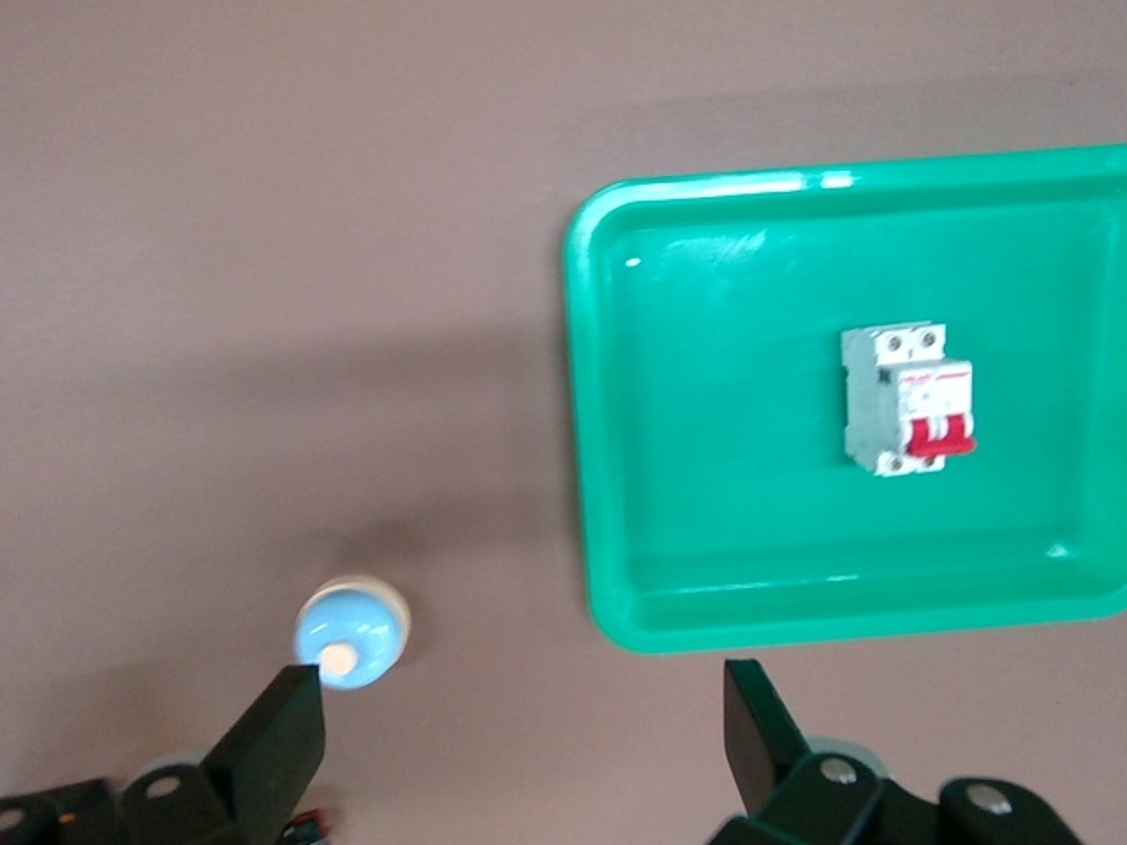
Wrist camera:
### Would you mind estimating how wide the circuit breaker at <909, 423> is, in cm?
About 6.5 centimeters

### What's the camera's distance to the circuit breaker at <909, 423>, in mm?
About 330 millimeters

